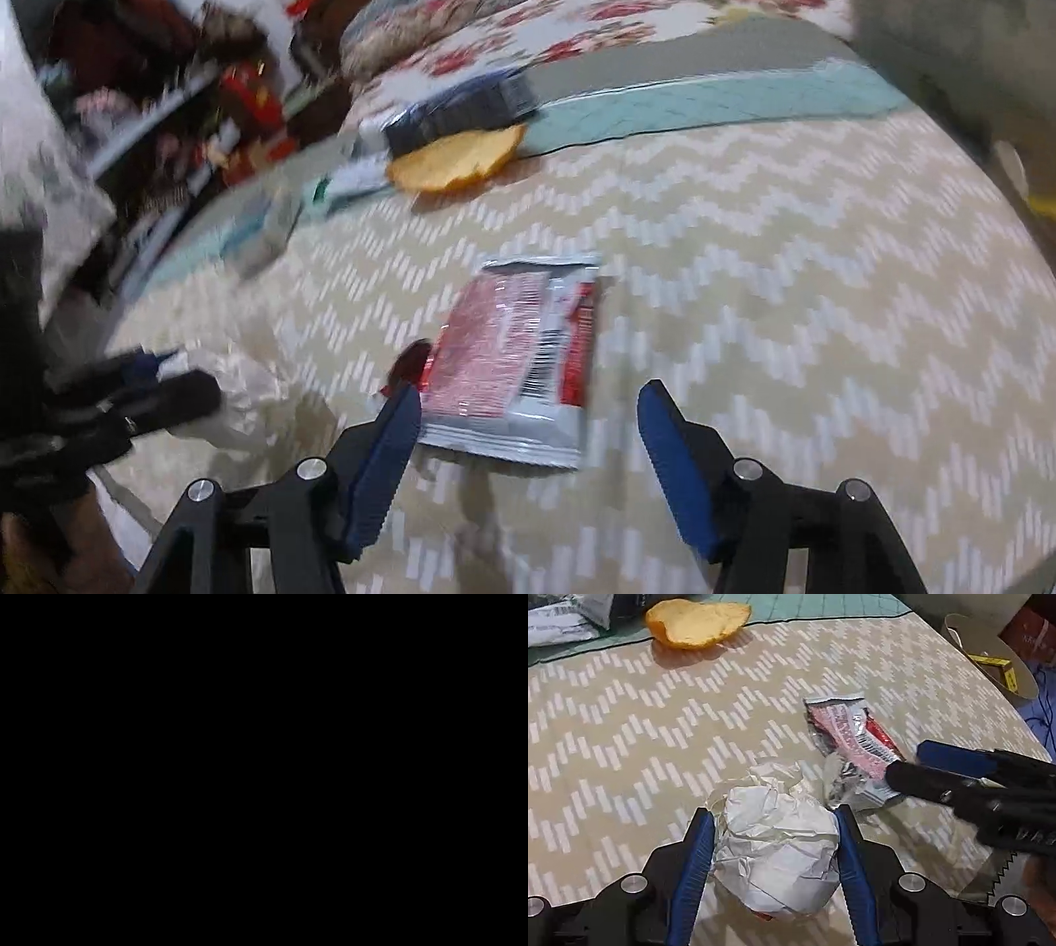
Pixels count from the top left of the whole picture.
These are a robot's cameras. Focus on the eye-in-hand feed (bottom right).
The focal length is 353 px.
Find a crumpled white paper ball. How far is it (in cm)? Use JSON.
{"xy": [778, 853], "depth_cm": 9.7}
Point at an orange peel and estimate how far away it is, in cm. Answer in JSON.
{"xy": [697, 624], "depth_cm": 26.0}
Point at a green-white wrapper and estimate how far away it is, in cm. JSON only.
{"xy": [548, 629], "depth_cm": 21.1}
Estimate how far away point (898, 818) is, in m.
0.21
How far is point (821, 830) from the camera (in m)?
0.10
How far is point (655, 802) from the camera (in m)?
0.17
